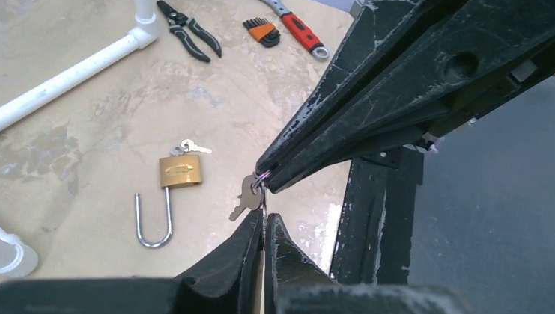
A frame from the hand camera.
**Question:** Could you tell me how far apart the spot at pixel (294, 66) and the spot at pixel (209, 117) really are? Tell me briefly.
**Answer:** roughly 20.0cm

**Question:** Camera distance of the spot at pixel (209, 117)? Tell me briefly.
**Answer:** Around 53.0cm.

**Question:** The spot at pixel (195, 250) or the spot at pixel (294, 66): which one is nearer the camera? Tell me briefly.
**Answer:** That would be the spot at pixel (195, 250).

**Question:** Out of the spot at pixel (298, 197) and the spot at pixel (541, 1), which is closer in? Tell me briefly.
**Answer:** I'd say the spot at pixel (541, 1).

